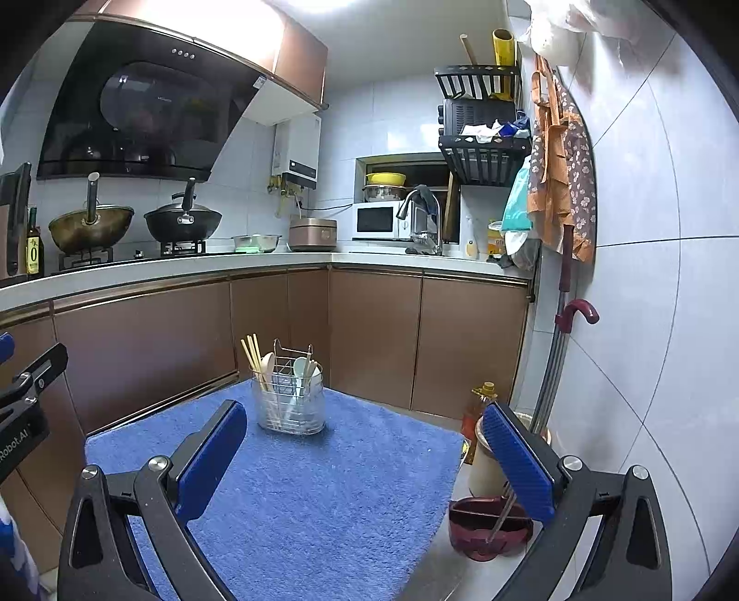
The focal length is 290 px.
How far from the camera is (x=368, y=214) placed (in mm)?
1736

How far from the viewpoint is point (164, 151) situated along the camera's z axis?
0.79 meters

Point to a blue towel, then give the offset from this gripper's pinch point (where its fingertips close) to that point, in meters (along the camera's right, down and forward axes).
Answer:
(296, 518), offset (-0.099, 0.240, 0.191)

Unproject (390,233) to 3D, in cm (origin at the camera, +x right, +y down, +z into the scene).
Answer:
(14.9, -54.3, 168.9)

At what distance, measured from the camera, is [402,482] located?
40.5 centimetres

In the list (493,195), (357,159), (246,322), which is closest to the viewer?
(246,322)

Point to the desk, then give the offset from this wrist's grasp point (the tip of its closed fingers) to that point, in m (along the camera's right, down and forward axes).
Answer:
(324, 486), offset (-0.067, 0.224, 0.264)

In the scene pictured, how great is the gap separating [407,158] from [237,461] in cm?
187.7

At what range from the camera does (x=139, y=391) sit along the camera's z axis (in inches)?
21.56

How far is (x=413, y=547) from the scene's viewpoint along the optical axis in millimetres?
278

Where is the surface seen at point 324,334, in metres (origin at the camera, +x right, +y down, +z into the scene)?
(-0.201, 0.063, 1.371)

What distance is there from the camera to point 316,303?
1272 mm

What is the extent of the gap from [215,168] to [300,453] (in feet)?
4.69

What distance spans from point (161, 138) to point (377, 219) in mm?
1327

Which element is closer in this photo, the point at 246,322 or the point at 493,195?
the point at 246,322

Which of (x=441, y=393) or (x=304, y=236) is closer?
(x=441, y=393)

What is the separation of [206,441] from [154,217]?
1.02 meters

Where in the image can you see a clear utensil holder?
(290,407)

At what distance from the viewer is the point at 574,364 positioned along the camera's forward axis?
0.70 m

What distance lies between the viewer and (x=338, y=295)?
1.35 meters
